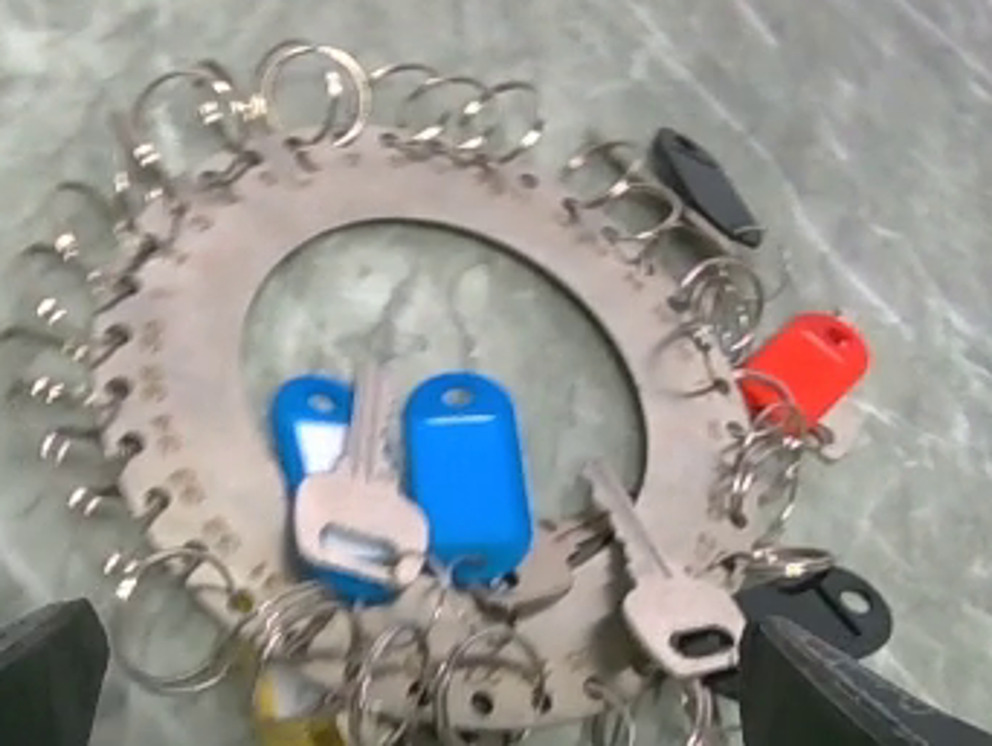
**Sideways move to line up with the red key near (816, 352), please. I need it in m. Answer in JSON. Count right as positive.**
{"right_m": 0.092}

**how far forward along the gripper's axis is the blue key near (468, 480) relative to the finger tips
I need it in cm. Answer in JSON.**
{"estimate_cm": 5.9}

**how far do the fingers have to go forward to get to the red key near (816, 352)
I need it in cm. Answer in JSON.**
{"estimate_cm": 12.6}

